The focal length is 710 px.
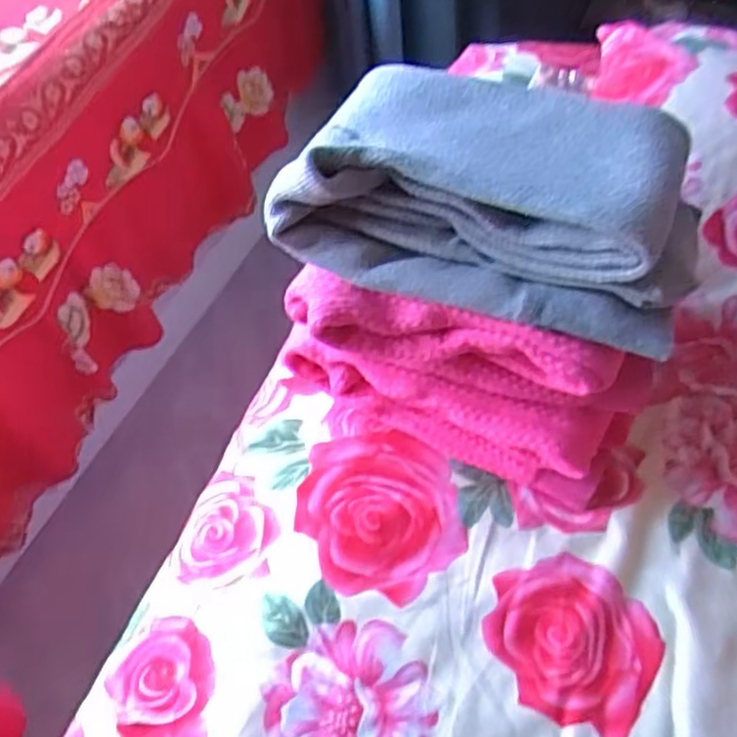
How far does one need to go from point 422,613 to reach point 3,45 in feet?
2.739

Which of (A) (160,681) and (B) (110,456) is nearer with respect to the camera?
(A) (160,681)

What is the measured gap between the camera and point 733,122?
594 millimetres

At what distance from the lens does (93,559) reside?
1019 mm

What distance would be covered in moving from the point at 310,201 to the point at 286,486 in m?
0.232

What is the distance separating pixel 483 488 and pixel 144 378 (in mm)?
765

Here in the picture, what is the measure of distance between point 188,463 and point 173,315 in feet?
0.802

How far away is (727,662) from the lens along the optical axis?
46.3 cm

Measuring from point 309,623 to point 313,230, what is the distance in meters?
0.265

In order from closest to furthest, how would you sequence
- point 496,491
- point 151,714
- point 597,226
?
point 597,226 → point 151,714 → point 496,491

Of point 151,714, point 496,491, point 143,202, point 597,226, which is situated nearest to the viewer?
point 597,226

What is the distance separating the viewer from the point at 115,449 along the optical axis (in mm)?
1103

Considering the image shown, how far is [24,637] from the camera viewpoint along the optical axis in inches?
37.16

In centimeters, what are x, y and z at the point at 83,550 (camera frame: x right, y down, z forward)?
(-41.0, 26.2, 102.4)

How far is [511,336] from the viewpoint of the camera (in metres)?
0.440

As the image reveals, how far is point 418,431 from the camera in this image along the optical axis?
0.554m

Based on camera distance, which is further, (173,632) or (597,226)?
(173,632)

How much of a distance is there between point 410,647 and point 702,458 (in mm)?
264

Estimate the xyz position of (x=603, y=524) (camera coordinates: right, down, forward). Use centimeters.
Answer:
(17.2, 11.4, 52.0)

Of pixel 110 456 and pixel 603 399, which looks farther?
pixel 110 456

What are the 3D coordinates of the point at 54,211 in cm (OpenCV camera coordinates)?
(-39.4, -19.7, 89.2)

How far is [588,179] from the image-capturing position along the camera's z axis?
16.25 inches

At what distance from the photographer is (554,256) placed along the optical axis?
16.31 inches
